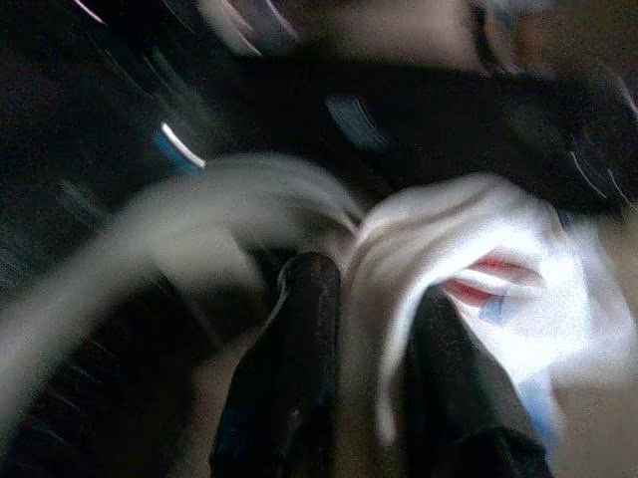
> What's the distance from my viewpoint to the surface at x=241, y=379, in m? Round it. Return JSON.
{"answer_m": 0.06}
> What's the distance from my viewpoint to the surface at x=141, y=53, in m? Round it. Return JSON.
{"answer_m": 0.34}
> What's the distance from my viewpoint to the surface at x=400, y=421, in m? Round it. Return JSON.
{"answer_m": 0.07}
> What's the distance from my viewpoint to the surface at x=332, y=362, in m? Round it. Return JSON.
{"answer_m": 0.06}
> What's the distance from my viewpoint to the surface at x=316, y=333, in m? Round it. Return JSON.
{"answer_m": 0.07}
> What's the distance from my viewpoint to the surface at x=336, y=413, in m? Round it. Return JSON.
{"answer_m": 0.07}
